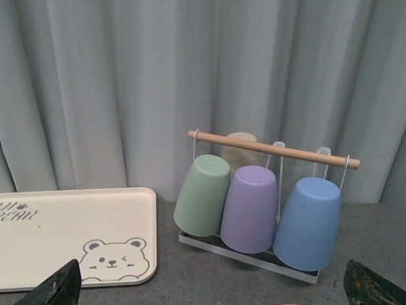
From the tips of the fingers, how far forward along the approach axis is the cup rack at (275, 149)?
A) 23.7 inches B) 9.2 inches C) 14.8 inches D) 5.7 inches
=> C
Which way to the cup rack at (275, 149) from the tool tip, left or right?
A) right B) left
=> A
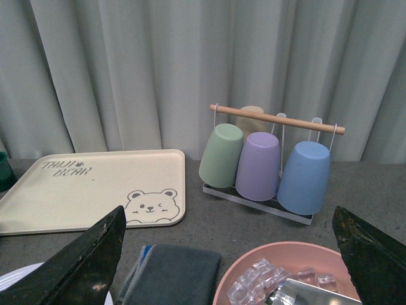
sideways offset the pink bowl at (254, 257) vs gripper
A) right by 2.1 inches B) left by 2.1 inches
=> A
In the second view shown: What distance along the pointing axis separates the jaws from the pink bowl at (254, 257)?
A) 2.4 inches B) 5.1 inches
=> B
